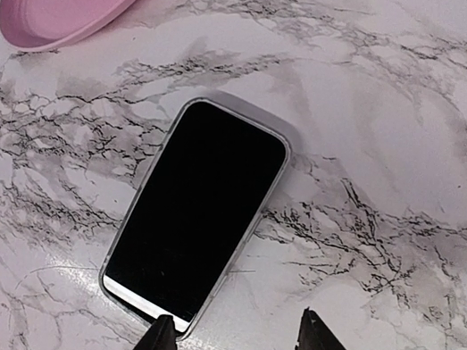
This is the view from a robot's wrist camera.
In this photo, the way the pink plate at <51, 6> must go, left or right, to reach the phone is right.
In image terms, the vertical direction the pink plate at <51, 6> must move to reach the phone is down.
